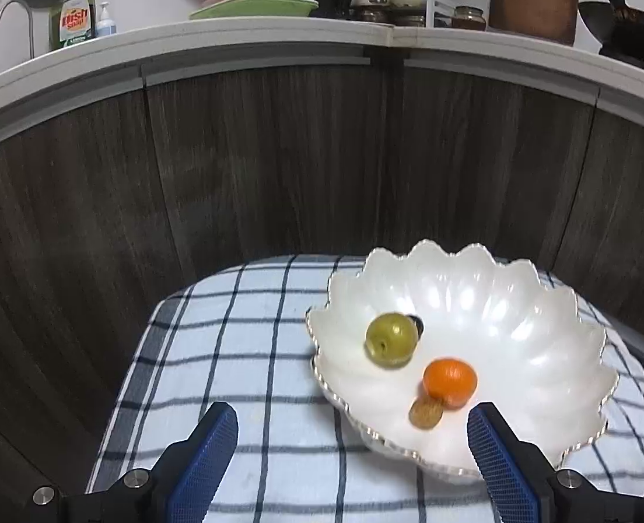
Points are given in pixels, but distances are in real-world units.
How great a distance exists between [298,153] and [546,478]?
22.40 inches

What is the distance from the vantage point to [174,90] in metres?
0.393

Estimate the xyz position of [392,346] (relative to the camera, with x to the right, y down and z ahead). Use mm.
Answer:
(63, 76, 310)

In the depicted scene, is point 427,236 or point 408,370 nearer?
point 408,370

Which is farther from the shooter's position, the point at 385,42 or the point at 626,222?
the point at 385,42

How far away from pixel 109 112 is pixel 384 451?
1.467 feet

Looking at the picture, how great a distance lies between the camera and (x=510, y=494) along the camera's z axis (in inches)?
2.60

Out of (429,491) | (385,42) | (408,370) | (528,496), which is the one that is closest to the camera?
(528,496)

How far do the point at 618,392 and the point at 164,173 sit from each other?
603 millimetres

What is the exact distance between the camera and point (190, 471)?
73 mm

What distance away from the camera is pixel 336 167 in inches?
25.30

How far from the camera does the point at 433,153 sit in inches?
24.24

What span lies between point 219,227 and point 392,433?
1.279ft

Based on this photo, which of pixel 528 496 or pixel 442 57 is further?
pixel 442 57

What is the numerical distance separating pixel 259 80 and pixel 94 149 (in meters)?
0.245

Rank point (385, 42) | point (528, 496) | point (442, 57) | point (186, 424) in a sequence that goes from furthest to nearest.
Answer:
1. point (385, 42)
2. point (442, 57)
3. point (186, 424)
4. point (528, 496)

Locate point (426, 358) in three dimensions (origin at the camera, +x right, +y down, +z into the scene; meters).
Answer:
(0.104, 0.096, 0.337)

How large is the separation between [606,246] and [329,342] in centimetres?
44.8

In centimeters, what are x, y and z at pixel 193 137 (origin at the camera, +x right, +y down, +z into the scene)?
(-17.2, -17.0, 44.1)

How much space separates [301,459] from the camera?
0.254m

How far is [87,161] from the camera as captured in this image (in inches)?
13.81

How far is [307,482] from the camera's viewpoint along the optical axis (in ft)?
0.774

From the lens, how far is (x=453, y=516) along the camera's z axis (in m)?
0.202
